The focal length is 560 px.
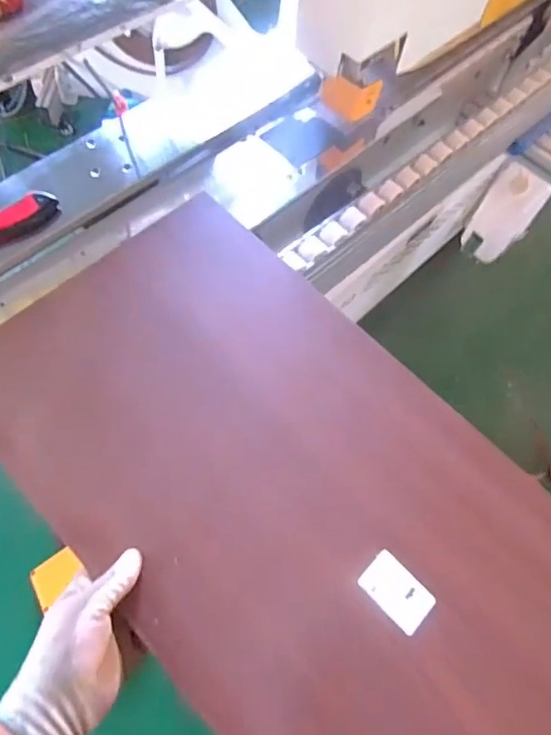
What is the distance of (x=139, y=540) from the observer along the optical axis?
0.523m

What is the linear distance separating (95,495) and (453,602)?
34.5 cm

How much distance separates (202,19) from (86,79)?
485 millimetres

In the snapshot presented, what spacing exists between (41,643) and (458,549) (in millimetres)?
374

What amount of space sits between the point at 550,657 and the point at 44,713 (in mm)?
428

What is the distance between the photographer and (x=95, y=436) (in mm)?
559

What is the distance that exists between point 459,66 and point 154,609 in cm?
92.6

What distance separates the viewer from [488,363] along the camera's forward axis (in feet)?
5.782

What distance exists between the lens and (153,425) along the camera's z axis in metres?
0.576

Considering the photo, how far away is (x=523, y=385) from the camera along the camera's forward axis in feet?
5.578

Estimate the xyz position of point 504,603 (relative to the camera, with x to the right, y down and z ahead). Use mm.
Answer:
(211, 217, 548)

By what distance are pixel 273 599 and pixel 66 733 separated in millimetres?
188

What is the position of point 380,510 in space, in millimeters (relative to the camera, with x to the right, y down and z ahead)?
(100, 135, 554)

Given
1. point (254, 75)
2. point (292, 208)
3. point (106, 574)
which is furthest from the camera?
point (254, 75)

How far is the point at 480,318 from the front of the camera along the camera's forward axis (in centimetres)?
176.5

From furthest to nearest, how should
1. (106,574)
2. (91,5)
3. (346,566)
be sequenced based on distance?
1. (91,5)
2. (346,566)
3. (106,574)

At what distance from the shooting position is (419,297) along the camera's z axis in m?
1.801

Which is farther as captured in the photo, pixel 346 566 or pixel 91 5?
pixel 91 5

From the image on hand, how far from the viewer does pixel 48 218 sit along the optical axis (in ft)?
2.157

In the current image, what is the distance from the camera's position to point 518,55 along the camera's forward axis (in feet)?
3.580

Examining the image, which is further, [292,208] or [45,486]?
[292,208]

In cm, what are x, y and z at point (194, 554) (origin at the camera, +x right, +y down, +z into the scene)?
(-7.4, 16.9, 52.3)
